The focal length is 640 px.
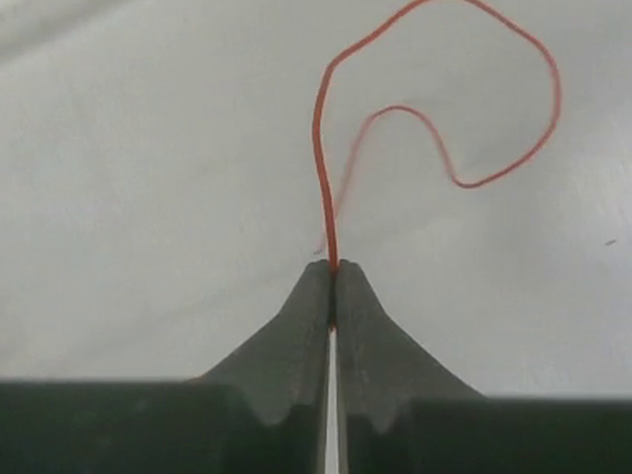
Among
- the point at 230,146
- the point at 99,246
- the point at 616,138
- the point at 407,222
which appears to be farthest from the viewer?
the point at 99,246

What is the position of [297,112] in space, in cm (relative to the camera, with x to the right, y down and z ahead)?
(-1.0, -7.6, 38.2)

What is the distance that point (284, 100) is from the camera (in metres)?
0.384

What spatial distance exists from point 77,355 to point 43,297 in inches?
1.88

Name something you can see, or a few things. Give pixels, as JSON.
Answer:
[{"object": "red cable", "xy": [319, 135]}]

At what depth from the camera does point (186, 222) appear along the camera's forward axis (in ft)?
1.361

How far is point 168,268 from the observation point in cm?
42.3

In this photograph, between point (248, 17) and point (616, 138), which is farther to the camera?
point (248, 17)

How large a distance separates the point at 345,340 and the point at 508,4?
29.3 cm

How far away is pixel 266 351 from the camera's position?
9.2 centimetres

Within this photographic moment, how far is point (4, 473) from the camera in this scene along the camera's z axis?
3.2cm

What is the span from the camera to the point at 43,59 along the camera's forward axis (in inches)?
17.16

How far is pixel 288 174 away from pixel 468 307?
0.434 feet

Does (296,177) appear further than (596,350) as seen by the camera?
Yes

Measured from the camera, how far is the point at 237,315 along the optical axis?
16.14 inches

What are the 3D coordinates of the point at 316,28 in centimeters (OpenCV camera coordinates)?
(0.1, -12.4, 37.2)

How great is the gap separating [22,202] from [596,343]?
38.6 centimetres

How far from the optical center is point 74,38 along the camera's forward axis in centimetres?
42.6
